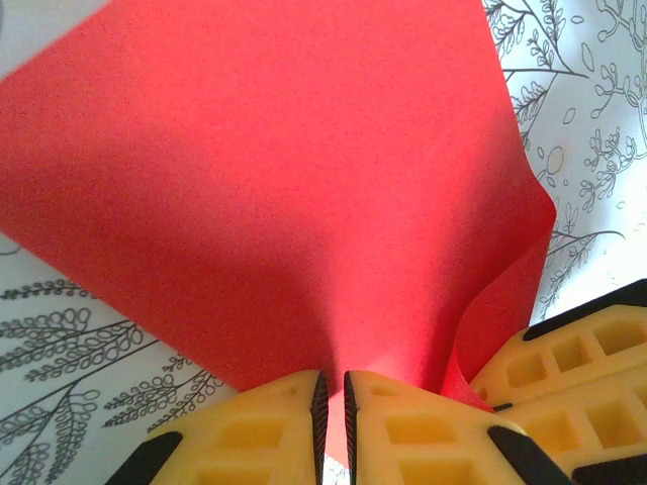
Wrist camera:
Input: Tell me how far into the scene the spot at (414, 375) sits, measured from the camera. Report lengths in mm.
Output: About 109 millimetres from the camera.
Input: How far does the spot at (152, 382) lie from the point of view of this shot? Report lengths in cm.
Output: It's about 7.1 centimetres away.
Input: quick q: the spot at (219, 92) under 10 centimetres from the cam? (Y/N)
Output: Y
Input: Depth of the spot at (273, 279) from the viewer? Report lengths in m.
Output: The camera is 0.078 metres from the spot at (273, 279).
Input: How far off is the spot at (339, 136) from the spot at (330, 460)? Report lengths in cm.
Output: It comes to 8.2 centimetres.
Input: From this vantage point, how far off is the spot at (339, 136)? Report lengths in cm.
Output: Maybe 7.8 centimetres.
